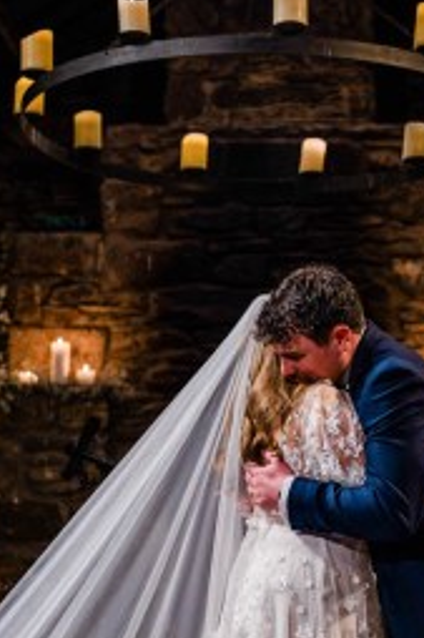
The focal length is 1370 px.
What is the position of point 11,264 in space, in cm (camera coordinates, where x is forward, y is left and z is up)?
(852, 123, 33)

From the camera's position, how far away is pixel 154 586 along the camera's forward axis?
3106 mm

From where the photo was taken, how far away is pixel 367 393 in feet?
9.34

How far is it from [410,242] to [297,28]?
3562 mm

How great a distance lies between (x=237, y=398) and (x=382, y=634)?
2.19 ft

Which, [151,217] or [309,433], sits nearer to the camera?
[309,433]

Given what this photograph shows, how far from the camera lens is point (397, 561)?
282cm

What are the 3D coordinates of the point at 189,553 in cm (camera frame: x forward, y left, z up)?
(314, 5, -54)

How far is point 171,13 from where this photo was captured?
8.70m

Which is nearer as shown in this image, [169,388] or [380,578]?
[380,578]

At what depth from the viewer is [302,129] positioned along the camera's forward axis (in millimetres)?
8261

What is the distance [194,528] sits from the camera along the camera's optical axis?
10.4ft

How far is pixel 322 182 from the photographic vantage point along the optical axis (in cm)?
637

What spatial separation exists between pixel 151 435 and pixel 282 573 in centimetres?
60

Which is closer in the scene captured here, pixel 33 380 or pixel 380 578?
pixel 380 578

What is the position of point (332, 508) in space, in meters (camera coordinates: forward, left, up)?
(2.72, -0.24, -0.38)

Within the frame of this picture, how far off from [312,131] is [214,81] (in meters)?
0.70

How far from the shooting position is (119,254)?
827cm

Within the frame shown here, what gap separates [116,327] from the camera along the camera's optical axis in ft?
27.3

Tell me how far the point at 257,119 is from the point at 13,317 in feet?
6.25

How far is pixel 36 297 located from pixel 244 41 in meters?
3.79
